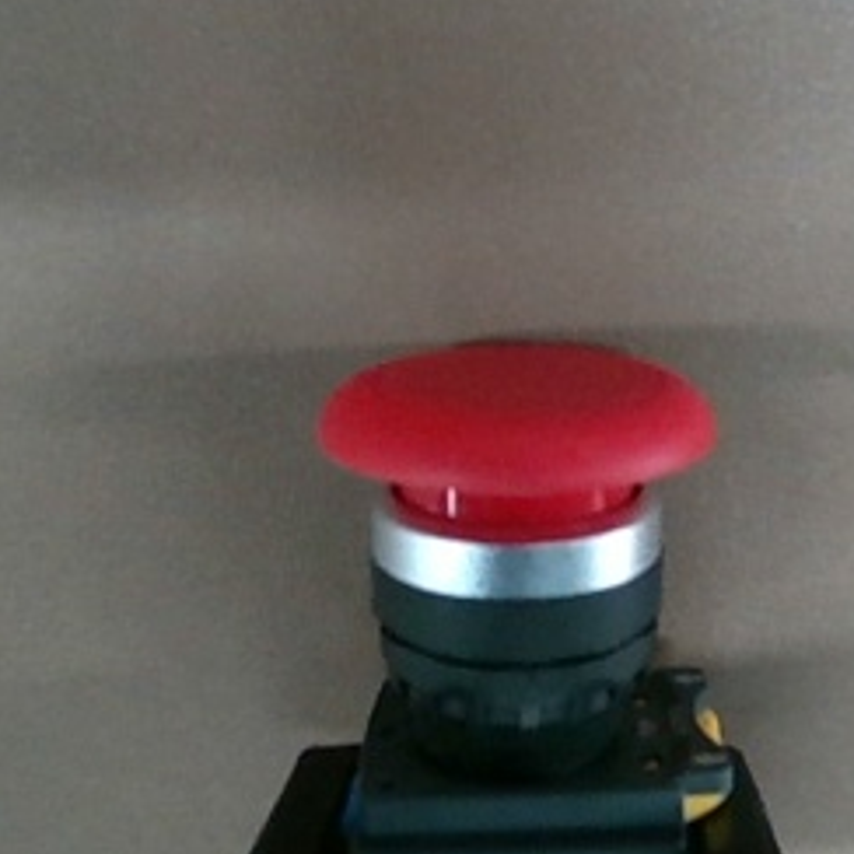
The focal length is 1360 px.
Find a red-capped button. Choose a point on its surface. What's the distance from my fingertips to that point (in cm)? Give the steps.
Where the fingertips would meet: pixel (524, 817), depth ≈ 16.4 cm
Red-capped button: pixel (502, 439), depth ≈ 12.3 cm
Forward = object depth - fingertip depth = 12.3 - 16.4 = -4.1 cm
Right of the fingertips ≈ 0.1 cm
Down from the fingertips ≈ -4.9 cm
Total distance = √(forward² + right² + down²) = √((-4.1)² + 0.1² + (-4.9)²) = 6.4 cm
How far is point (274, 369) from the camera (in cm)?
14.8
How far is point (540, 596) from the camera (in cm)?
12.5
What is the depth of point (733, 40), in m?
0.140
